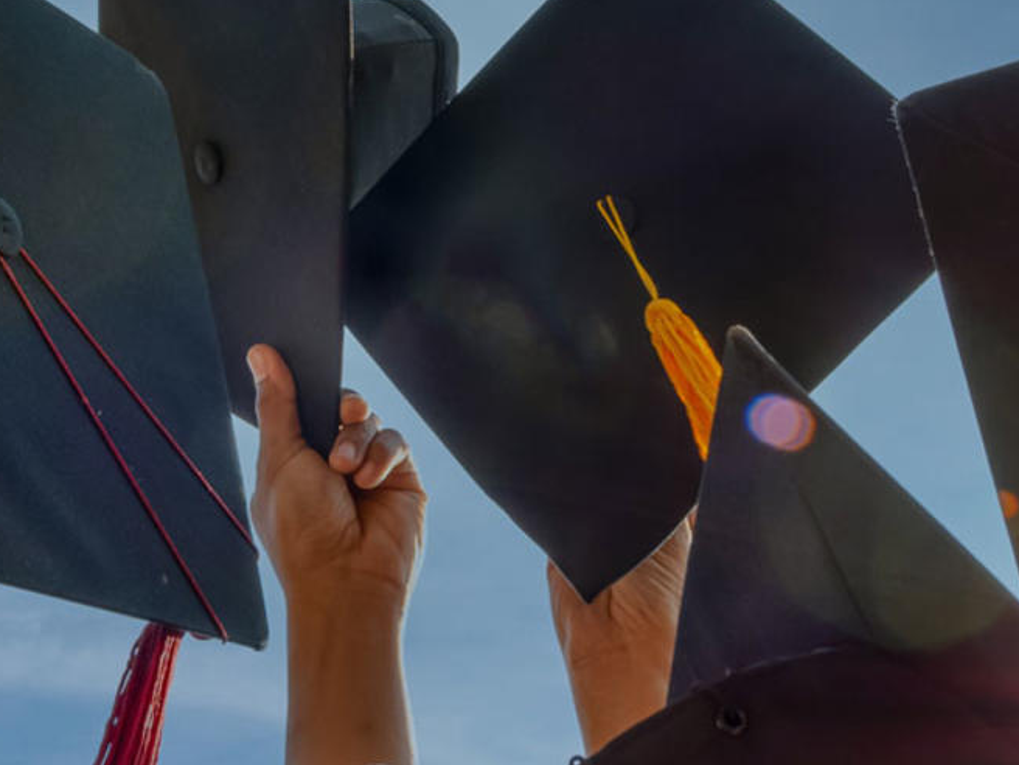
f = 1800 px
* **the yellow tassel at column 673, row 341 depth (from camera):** 66.1 cm
